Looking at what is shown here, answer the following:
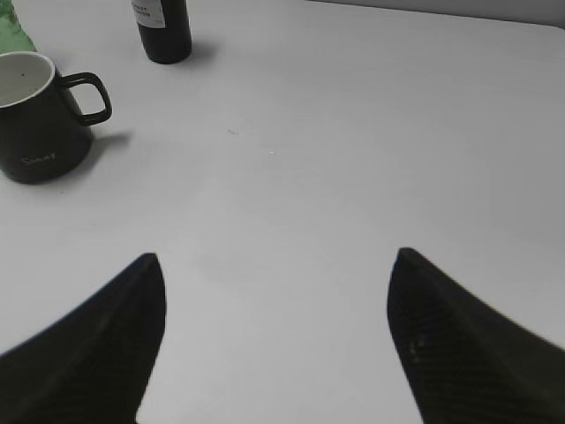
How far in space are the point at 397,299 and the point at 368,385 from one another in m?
0.212

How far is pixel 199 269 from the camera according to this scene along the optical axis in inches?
13.87

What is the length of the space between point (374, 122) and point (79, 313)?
419 mm

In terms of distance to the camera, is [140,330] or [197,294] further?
[197,294]

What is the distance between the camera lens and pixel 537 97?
49.6 centimetres

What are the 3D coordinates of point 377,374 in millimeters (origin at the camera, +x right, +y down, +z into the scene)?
(64, 124, 302)

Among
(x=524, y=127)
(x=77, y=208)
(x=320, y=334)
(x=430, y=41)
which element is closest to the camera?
(x=320, y=334)

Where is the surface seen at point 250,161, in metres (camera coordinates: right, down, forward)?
(-0.034, -0.035, 0.430)

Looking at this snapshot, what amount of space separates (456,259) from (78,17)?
0.569 meters

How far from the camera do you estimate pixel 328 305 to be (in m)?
0.334

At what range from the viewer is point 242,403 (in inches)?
11.44

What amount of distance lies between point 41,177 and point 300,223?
243mm

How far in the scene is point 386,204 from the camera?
1.303 ft

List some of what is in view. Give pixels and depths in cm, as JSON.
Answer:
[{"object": "black mug", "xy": [40, 120], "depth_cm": 36.3}]

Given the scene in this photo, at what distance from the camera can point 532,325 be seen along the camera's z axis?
0.326m

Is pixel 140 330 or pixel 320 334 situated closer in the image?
pixel 140 330

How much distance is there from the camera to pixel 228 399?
0.958 feet

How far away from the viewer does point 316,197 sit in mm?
401
